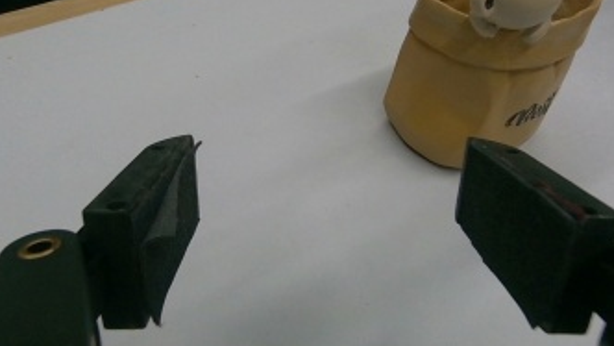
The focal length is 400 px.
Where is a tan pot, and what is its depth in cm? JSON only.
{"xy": [474, 84], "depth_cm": 16.9}
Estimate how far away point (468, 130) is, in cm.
18.2
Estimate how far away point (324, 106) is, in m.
0.24
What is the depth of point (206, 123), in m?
0.24
